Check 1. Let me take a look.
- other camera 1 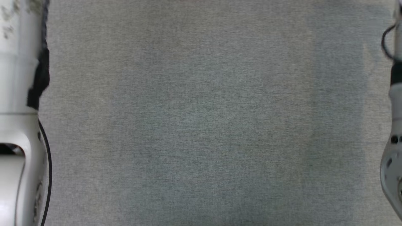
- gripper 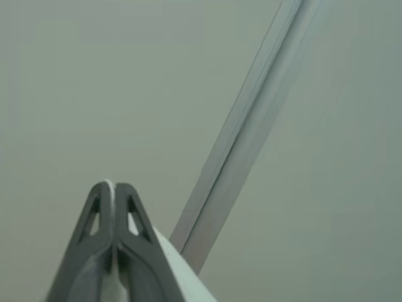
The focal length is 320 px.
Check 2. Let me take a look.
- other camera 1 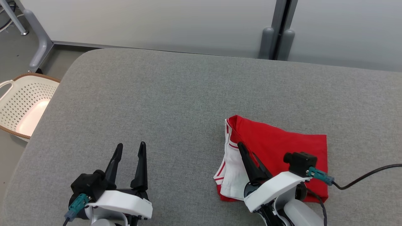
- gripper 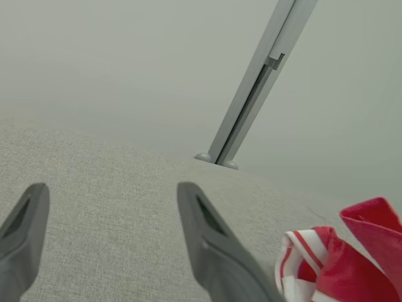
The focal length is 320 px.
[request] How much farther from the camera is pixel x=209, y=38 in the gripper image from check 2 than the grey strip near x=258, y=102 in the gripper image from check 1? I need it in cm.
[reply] 24.6
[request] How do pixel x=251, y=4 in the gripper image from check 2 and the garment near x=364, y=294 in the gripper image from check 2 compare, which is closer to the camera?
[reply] garment near x=364, y=294 in the gripper image from check 2
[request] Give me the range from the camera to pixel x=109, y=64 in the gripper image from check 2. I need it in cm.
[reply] 67.9
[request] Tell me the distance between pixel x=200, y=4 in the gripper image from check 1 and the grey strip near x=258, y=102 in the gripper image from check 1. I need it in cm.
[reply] 14.8
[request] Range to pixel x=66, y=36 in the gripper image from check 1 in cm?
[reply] 35.3
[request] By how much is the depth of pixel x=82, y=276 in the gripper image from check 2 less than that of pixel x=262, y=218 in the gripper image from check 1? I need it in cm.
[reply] 30.2
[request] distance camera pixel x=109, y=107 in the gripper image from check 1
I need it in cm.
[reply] 39.4
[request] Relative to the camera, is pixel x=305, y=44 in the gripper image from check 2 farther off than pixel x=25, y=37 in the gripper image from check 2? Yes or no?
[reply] yes
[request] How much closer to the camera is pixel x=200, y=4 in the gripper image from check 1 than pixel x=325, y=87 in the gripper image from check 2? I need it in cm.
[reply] 34.8
